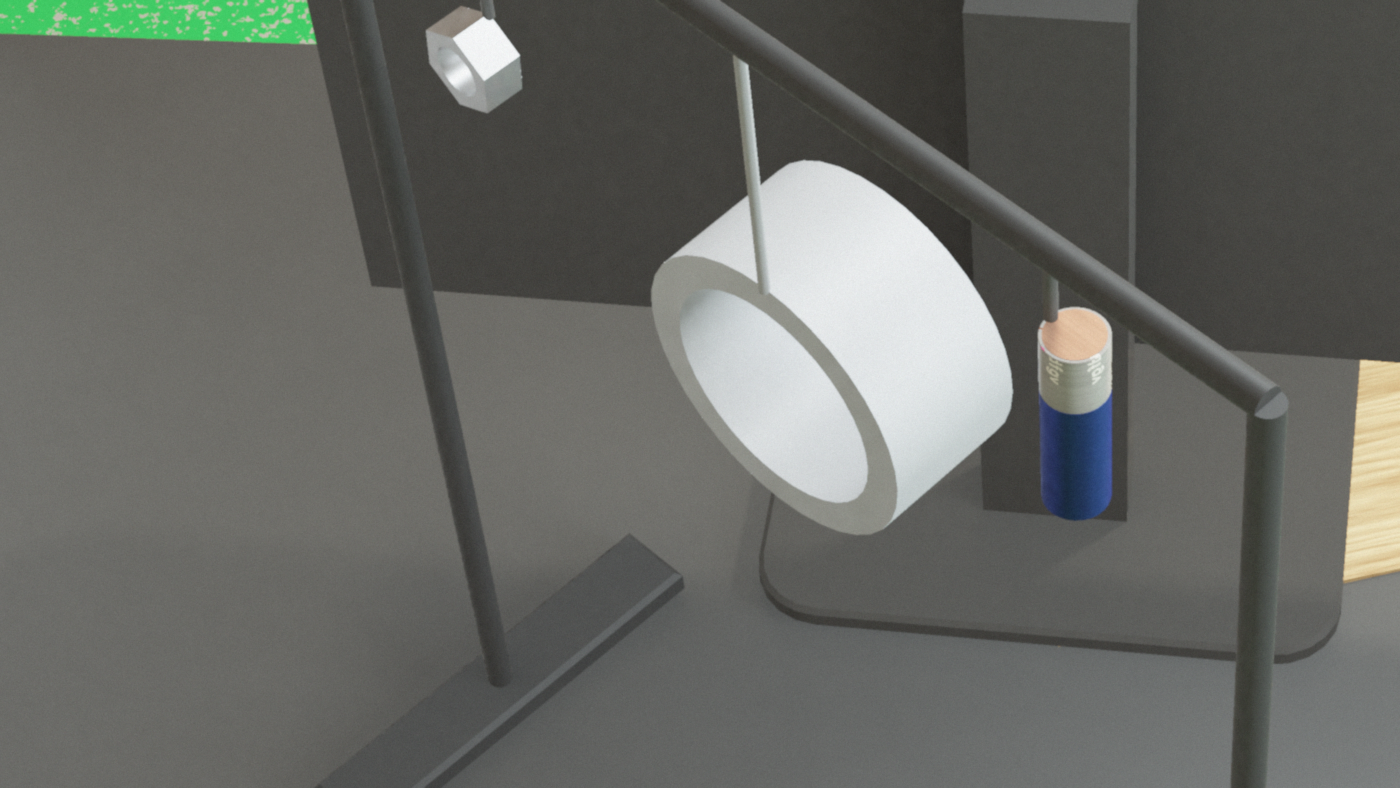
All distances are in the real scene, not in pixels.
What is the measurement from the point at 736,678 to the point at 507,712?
8.7 centimetres

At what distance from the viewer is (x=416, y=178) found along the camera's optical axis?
1425 mm

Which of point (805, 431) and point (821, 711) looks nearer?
point (805, 431)

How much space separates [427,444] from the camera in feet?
5.049

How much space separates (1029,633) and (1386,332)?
6.83 inches

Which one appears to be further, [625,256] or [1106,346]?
[625,256]

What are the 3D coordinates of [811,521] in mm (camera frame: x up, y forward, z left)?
(-49, 1484, -43)

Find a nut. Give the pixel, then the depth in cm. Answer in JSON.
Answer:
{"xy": [474, 59], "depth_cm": 110.3}

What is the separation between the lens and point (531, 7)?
4.406 ft

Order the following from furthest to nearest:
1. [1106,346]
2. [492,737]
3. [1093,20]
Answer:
[492,737], [1093,20], [1106,346]

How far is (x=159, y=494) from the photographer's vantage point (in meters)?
1.534

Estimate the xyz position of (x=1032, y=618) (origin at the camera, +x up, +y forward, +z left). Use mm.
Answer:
(-84, 1447, -124)

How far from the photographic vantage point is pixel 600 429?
1.536 m

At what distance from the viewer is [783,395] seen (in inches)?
45.69

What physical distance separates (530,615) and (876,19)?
28.6 cm

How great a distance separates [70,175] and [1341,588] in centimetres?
57.0

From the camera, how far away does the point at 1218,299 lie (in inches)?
55.25

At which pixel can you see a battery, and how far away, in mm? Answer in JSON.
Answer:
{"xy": [1075, 413], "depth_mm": 970}

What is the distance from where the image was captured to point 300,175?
1.636 m
